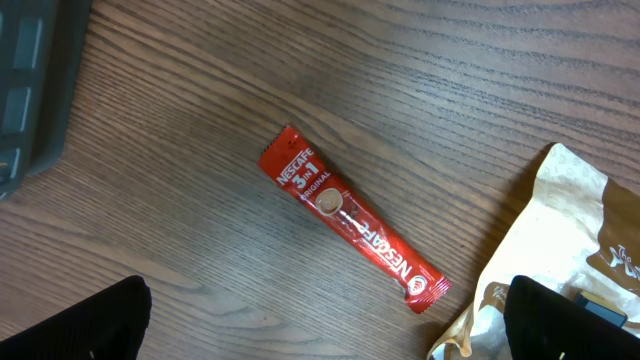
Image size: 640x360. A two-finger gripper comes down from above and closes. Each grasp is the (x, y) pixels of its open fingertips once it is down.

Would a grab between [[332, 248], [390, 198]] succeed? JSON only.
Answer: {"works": true}

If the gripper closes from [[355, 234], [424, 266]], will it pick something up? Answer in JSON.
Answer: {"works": false, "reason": "too_narrow"}

